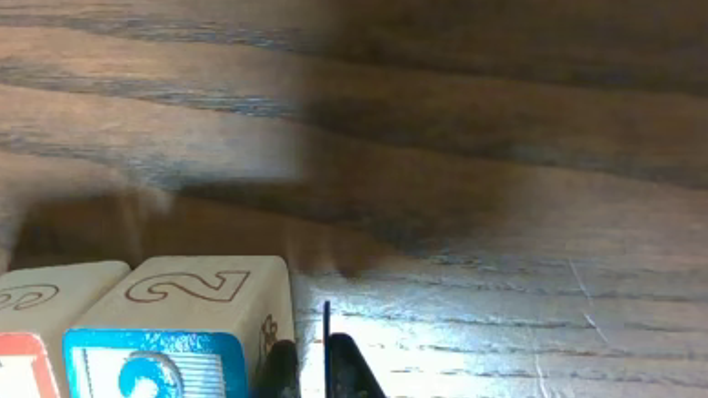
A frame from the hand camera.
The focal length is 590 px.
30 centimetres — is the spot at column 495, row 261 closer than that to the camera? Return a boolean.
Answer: True
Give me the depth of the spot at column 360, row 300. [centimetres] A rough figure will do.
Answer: 11 centimetres.
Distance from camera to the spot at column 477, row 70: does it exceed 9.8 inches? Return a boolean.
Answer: False
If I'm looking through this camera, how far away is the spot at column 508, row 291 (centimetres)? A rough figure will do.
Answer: 11 centimetres.
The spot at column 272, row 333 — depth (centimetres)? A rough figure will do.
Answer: 10 centimetres.
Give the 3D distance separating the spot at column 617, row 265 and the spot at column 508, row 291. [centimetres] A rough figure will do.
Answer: 2 centimetres.
